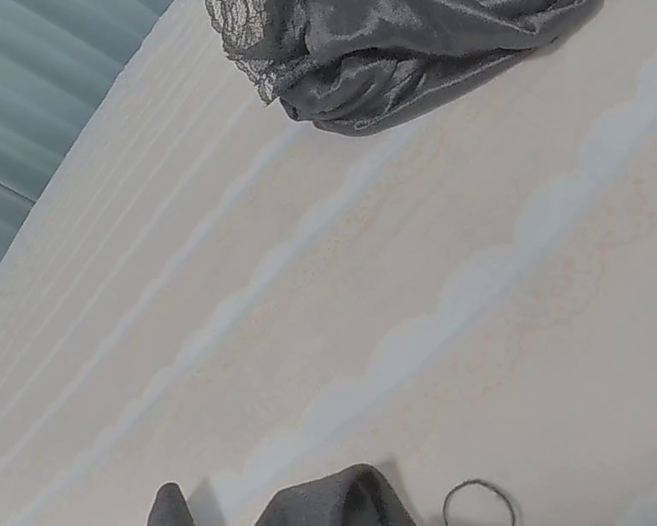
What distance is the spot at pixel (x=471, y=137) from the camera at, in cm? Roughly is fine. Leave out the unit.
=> 16
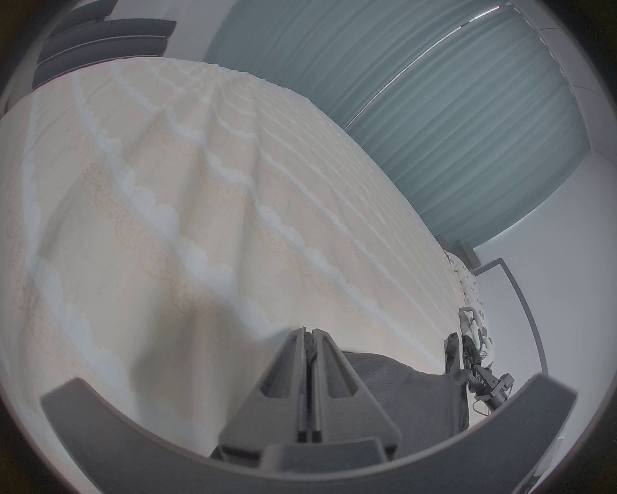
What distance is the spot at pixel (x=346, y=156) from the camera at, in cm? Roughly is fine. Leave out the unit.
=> 45
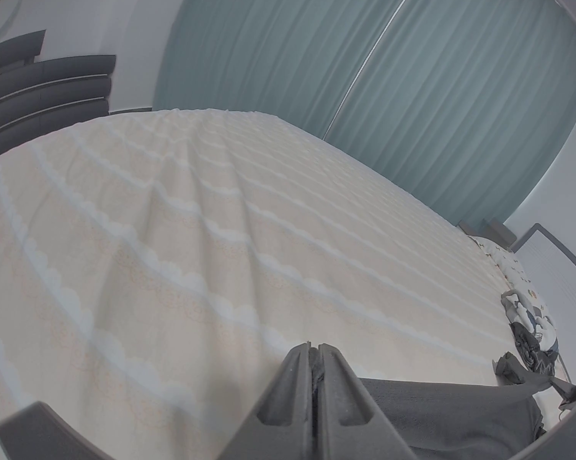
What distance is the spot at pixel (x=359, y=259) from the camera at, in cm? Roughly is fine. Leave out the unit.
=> 28
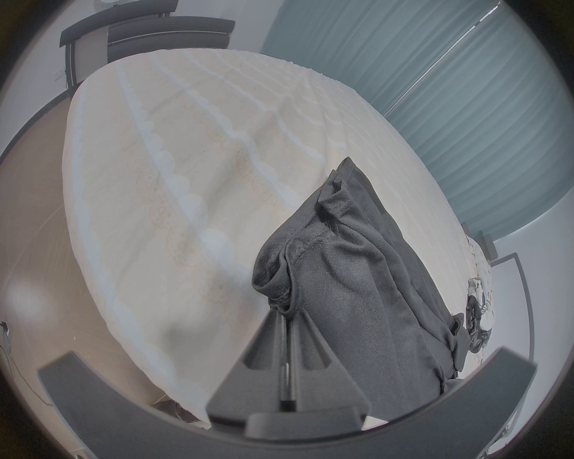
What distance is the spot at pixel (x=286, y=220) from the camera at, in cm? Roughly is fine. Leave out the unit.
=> 13
